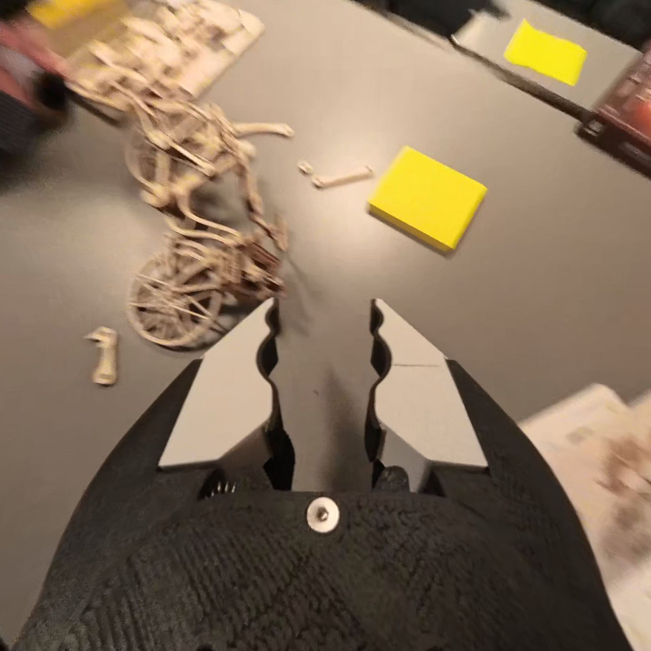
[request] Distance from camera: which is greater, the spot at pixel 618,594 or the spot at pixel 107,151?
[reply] spot at pixel 107,151
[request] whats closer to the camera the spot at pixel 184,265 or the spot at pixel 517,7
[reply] spot at pixel 184,265
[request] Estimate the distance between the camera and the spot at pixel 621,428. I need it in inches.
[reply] 6.0
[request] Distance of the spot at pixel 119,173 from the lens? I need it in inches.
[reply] 9.1
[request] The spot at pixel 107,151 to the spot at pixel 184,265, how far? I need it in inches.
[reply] 5.7
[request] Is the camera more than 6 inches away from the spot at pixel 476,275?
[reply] Yes
